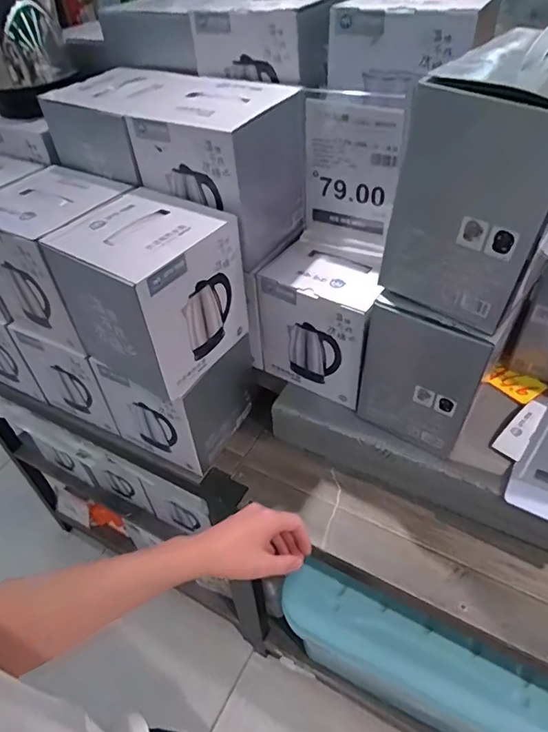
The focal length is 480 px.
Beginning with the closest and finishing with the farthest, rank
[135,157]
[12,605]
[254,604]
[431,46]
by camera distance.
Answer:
[12,605] < [431,46] < [135,157] < [254,604]

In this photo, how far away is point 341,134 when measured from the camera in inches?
26.12

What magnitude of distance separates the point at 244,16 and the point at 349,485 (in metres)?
0.718

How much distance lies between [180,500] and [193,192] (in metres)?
0.675

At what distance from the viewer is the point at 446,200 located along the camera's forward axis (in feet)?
1.630

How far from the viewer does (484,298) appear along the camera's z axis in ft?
1.737

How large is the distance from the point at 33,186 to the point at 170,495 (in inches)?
26.07

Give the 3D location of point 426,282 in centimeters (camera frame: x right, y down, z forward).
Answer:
(18.1, -9.9, 57.1)

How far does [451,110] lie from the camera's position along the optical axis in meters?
0.446

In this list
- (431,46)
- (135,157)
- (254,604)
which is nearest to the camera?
(431,46)

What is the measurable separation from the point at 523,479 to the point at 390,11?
63.8 cm

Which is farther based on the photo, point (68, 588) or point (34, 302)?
point (34, 302)

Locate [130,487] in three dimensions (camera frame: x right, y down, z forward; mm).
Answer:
(-336, 284, 1123)

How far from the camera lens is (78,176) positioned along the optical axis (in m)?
0.751

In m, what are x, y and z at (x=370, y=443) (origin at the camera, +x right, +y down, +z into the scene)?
(0.151, 0.121, 0.750)

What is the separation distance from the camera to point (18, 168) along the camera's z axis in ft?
2.540

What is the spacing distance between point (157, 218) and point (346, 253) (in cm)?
30.4

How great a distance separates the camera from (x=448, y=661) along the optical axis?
89.5 cm

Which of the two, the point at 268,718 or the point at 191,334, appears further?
the point at 268,718

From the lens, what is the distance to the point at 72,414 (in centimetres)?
91.7

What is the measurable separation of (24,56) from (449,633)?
4.310 ft

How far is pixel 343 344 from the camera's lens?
707 millimetres

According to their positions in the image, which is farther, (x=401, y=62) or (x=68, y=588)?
(x=401, y=62)
